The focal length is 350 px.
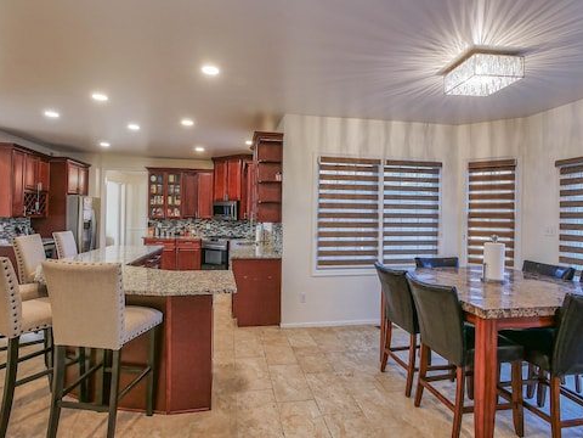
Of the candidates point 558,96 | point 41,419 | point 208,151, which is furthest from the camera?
point 208,151

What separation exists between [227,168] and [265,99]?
3.38 metres

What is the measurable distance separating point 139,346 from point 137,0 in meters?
2.08

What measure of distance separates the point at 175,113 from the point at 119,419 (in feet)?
10.3

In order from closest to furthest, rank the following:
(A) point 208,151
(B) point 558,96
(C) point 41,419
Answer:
(C) point 41,419 < (B) point 558,96 < (A) point 208,151

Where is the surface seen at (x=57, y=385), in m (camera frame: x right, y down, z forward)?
(-1.28, 0.91, 1.92)

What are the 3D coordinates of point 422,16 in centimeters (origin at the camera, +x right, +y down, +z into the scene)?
(77, -119, 209)

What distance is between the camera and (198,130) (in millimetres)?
4923

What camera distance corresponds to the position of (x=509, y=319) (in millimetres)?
1982

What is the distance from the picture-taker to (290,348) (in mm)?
3486

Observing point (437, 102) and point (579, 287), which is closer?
point (579, 287)

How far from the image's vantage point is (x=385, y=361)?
3.03m

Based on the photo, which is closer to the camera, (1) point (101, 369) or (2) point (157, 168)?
(1) point (101, 369)

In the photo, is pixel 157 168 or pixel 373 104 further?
pixel 157 168

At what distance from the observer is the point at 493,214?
433 cm

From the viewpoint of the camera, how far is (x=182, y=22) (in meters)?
2.17

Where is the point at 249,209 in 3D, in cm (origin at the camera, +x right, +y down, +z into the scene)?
(-75, -16, 632)

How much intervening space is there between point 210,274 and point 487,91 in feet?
8.36

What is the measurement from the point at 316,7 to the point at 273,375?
2.65m

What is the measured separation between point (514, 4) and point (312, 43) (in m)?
1.17

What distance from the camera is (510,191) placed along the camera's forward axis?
422 cm

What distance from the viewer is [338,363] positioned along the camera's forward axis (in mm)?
3176

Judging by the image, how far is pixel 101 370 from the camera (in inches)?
90.6
